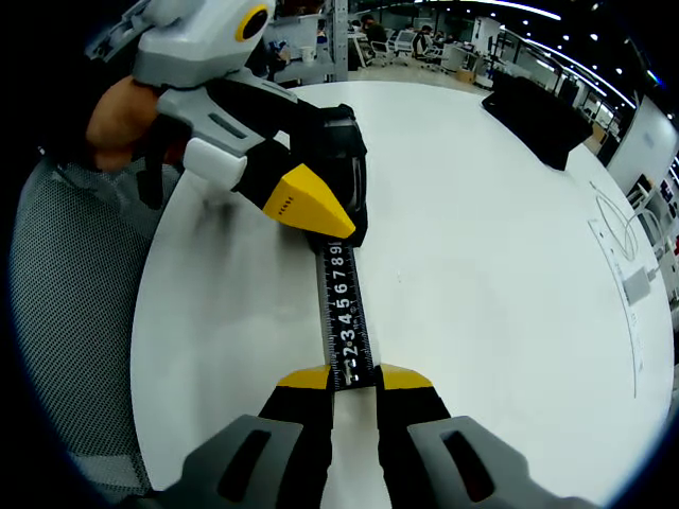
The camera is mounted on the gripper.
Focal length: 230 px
- How far does the spot seen at column 342, row 301 lie from the point of view of this shot in m?
= 0.130
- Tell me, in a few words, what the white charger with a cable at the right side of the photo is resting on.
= the white table
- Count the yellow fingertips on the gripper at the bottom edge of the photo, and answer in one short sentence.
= There are two yellow fingertips on the gripper at the bottom edge.
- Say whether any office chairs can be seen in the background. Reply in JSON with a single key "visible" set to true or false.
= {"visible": true}
